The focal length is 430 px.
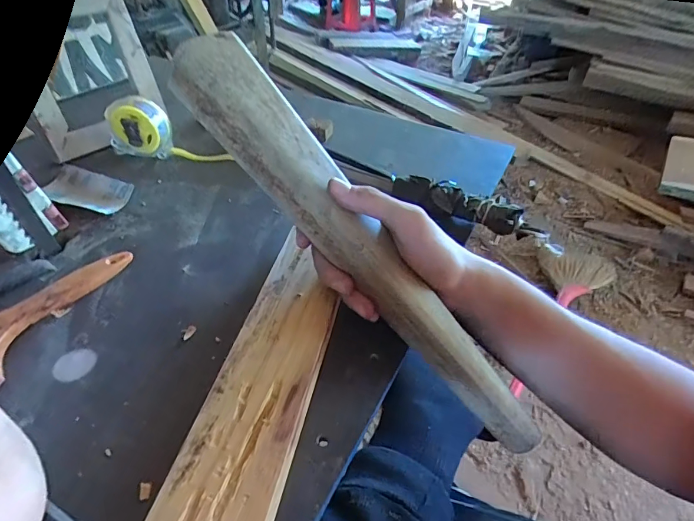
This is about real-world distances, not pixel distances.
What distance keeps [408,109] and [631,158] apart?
0.985 m

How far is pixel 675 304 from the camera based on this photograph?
1318 mm

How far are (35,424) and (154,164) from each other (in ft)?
1.034

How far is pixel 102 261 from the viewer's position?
35.9 cm

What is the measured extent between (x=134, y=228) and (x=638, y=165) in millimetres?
2030

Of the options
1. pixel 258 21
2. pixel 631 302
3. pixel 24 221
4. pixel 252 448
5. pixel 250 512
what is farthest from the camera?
pixel 258 21

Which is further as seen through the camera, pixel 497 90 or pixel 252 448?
pixel 497 90

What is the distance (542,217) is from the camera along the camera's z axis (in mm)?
1656

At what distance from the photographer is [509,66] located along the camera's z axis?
2.113 m

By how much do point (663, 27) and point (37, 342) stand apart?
57.03 inches

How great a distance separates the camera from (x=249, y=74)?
287 mm

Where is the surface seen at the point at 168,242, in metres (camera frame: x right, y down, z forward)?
(-0.166, -0.017, 0.398)

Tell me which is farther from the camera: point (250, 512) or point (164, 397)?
point (164, 397)

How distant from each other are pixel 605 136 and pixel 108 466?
211.0cm

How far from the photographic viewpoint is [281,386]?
26.7 centimetres

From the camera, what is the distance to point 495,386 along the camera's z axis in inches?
11.93

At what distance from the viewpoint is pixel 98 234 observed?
1.324 feet

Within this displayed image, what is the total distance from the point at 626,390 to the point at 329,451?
9.22 inches

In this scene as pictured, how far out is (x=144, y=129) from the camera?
0.472 meters

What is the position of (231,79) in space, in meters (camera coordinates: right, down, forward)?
(-0.075, -0.117, 0.277)

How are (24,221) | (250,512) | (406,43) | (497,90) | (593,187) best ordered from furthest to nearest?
(406,43) → (497,90) → (593,187) → (24,221) → (250,512)

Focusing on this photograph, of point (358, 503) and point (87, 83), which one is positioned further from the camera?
point (87, 83)

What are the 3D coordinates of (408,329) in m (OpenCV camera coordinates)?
(0.043, 0.048, 0.297)
